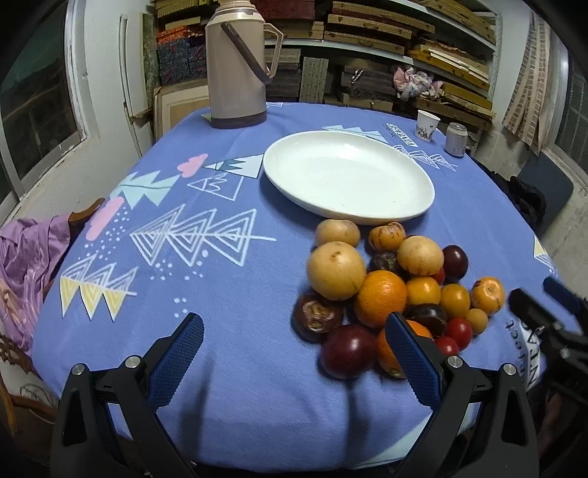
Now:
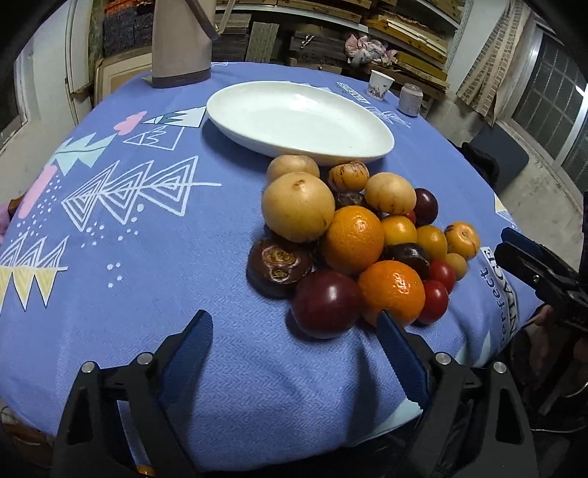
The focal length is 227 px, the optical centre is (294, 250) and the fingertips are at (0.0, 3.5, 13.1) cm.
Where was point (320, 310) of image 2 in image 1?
[343, 356]
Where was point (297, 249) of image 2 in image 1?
[333, 305]
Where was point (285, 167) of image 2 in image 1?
[330, 231]
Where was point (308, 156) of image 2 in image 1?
[351, 220]
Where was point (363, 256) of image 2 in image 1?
[384, 314]
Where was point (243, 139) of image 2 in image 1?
[296, 200]
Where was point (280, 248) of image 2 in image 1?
[319, 304]
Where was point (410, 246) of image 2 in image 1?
[429, 306]
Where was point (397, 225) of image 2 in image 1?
[422, 286]
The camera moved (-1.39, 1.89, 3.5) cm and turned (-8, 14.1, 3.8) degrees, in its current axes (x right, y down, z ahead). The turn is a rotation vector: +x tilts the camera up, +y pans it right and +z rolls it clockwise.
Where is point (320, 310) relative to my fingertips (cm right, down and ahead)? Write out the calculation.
Same point in image 1: (343, 356)
Lens distortion: too large to triangulate
Depth ≈ 11.1 cm
Right of the camera = (x - centre x) · depth / focal length = (320 - 294) · 11.1 / 227 = 1.3 cm
Down from the camera = (y - centre y) · depth / focal length = (310 - 250) · 11.1 / 227 = 2.9 cm
From the fingertips = (right, down, depth) - fingertips = (1.3, 2.9, 11.1) - (0.0, 3.5, 13.1) = (1.3, -0.6, -2.0) cm
Between the fingers? yes
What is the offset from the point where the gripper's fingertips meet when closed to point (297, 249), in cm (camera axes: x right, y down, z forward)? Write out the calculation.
Same point in image 1: (333, 305)
Lens distortion: too large to triangulate
Depth ≈ 14.5 cm
Right of the camera = (x - centre x) · depth / focal length = (297 - 294) · 14.5 / 227 = 0.2 cm
Down from the camera = (y - centre y) · depth / focal length = (249 - 250) · 14.5 / 227 = -0.1 cm
From the fingertips = (right, down, depth) - fingertips = (0.2, -0.1, 14.5) - (0.0, 3.5, 13.1) = (0.2, -3.6, 1.4) cm
Between the fingers? no
